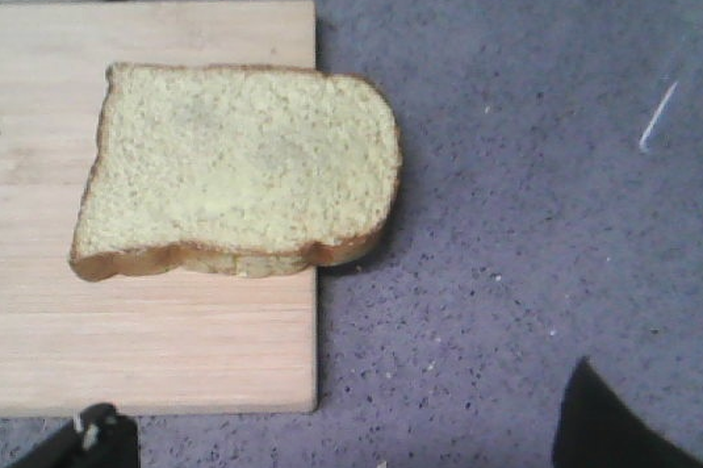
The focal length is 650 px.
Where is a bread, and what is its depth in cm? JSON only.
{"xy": [233, 170], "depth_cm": 29.5}
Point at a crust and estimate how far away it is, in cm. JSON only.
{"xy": [154, 259], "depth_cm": 28.0}
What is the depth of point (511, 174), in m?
0.333
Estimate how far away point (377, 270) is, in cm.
30.8
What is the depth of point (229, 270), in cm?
28.4
